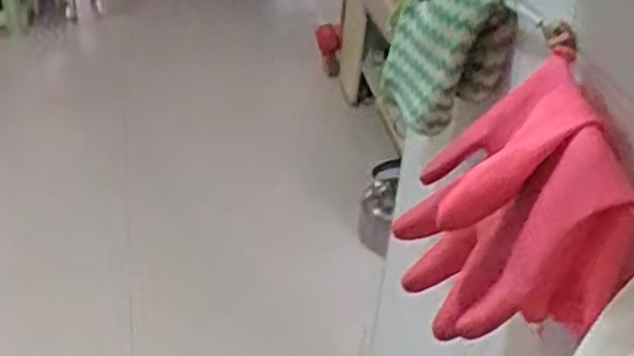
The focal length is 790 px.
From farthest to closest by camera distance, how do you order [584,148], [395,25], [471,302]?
1. [395,25]
2. [471,302]
3. [584,148]

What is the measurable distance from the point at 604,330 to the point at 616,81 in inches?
6.41

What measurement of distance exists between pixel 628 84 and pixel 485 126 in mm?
98

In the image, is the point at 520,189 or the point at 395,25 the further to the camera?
the point at 395,25

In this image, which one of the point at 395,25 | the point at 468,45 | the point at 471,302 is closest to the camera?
the point at 471,302

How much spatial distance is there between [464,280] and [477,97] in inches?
6.54

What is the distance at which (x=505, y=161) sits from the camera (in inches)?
18.35

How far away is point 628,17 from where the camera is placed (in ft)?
1.533

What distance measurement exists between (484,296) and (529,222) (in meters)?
0.059

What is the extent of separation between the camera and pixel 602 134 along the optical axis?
0.464m

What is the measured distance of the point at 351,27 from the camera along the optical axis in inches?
91.50

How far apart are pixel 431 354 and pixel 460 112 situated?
499 mm

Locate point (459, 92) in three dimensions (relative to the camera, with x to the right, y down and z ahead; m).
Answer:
(0.112, -0.068, 0.627)

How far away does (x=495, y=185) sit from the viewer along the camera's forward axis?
0.475 m

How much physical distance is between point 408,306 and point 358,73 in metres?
1.458

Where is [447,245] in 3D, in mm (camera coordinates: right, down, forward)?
(85, 44, 520)

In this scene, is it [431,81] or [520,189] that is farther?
[431,81]

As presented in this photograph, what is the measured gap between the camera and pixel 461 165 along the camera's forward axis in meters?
0.556

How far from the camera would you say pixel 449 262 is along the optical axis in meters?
0.536

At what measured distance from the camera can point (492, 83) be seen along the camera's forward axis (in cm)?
60.4

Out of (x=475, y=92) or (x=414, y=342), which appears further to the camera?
(x=414, y=342)

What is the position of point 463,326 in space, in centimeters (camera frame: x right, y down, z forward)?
(9.2, 9.3, 50.4)

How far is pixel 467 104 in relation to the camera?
632 mm
